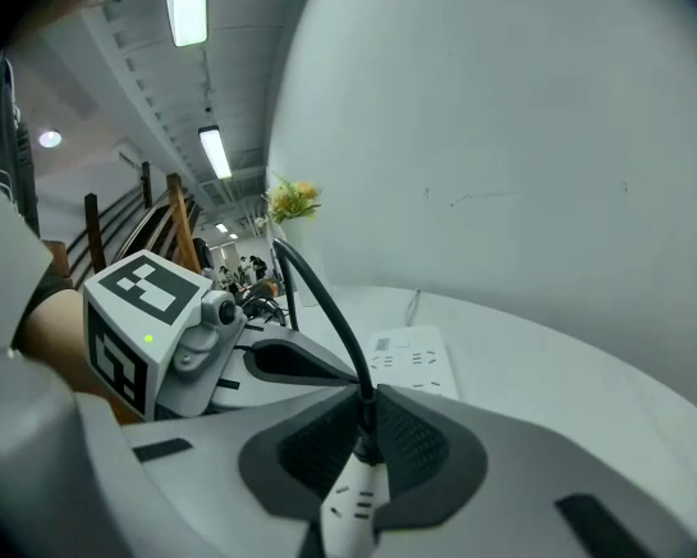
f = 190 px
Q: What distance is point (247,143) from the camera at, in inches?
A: 93.6 inches
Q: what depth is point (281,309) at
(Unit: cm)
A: 49.7 centimeters
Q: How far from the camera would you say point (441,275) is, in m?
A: 0.384 meters
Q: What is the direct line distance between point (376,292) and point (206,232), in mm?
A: 4283 millimeters
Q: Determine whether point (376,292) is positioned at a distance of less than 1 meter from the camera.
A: yes
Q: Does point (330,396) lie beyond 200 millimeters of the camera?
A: no
